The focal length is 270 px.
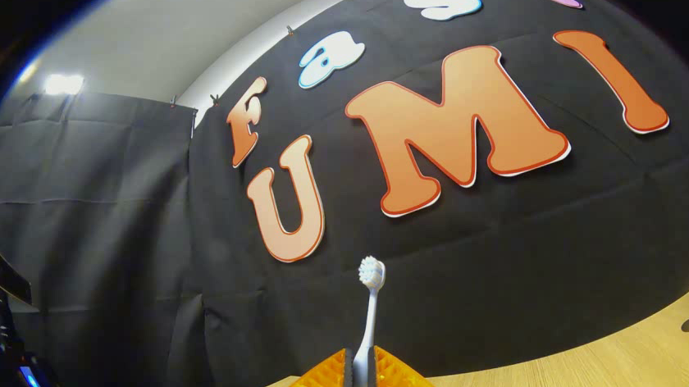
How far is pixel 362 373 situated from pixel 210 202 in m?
1.003

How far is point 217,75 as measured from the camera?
158.4 centimetres

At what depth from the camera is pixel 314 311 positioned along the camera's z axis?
582 mm

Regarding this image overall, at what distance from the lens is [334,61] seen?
0.684 meters

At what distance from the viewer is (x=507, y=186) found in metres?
0.377

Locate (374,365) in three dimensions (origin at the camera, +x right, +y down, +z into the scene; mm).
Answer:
(14, 94, 102)

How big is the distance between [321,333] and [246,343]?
0.367 meters

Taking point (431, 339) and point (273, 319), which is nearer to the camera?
point (431, 339)

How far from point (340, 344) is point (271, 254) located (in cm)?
34.2

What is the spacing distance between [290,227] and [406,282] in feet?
1.149

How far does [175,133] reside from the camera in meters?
1.103

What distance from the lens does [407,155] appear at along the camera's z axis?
499 mm

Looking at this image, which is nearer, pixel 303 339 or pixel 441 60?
pixel 441 60

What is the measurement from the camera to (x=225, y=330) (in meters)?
0.753

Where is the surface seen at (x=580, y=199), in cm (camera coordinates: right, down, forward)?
(37.0, -1.3, 29.2)

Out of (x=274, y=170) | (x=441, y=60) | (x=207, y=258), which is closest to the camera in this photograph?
(x=441, y=60)

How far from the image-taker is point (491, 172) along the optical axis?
1.302ft

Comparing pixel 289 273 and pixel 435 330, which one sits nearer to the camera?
pixel 435 330

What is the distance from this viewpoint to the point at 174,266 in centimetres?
84.0

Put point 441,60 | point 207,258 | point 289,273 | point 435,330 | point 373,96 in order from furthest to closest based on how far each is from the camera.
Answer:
point 207,258 > point 289,273 > point 373,96 > point 441,60 > point 435,330

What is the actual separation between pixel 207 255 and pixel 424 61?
0.977 metres

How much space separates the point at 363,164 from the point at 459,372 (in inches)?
20.83

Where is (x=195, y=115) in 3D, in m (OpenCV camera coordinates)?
(-0.833, -0.544, 1.264)
